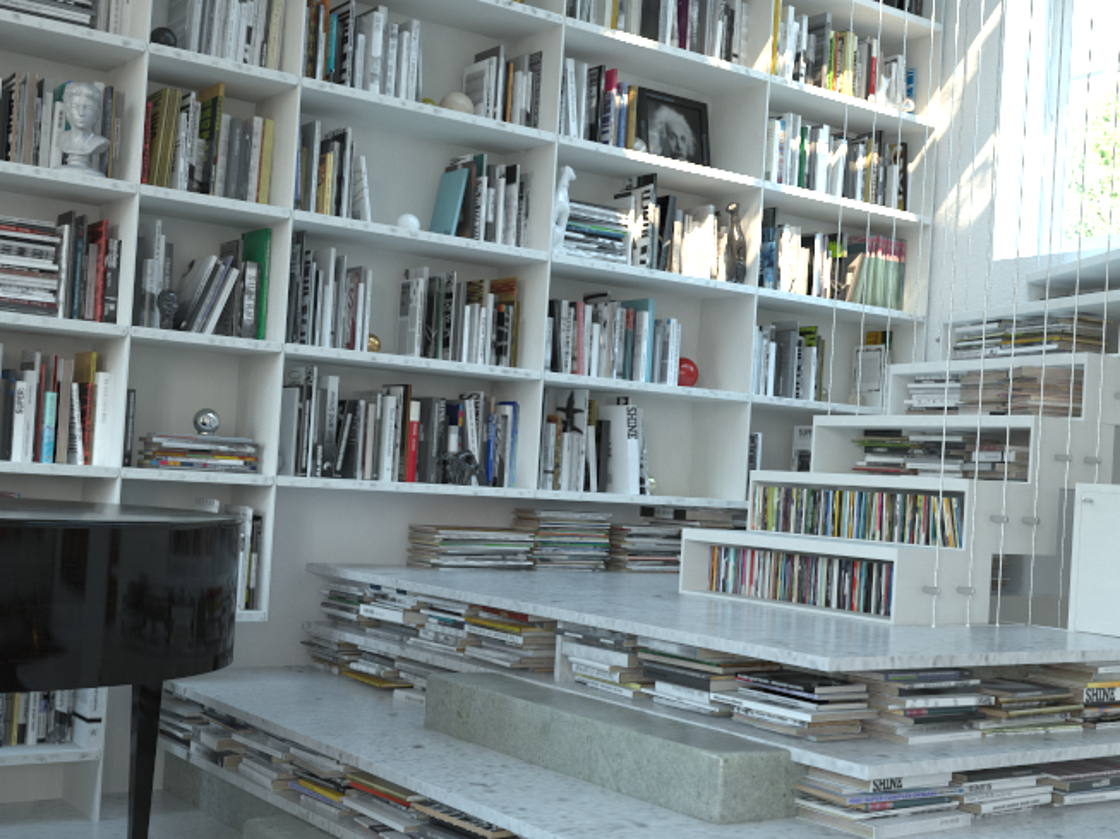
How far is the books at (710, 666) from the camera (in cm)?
323.4
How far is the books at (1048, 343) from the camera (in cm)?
446.0
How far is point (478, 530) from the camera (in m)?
4.793
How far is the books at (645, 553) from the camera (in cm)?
522.7
